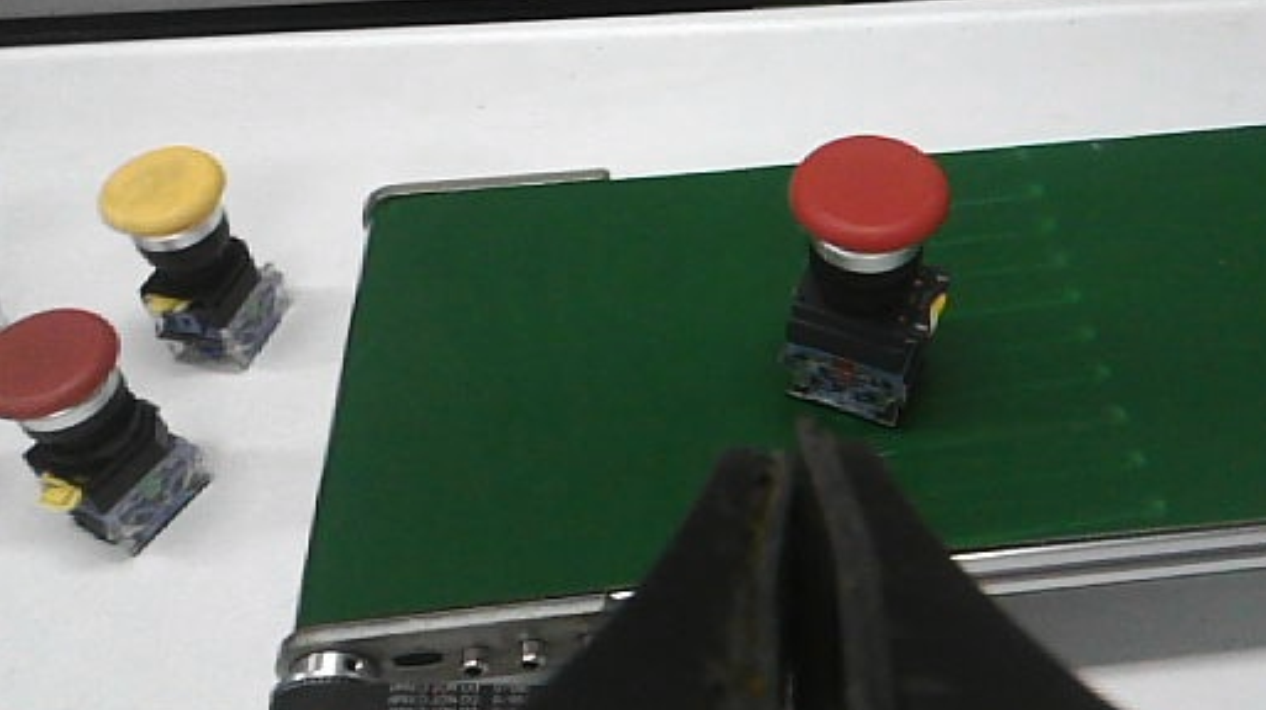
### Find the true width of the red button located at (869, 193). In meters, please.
0.038 m.

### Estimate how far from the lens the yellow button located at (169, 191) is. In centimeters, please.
38.9 cm.

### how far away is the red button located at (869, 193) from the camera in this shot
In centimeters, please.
29.2 cm.

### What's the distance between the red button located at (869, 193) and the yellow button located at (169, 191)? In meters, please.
0.238 m.

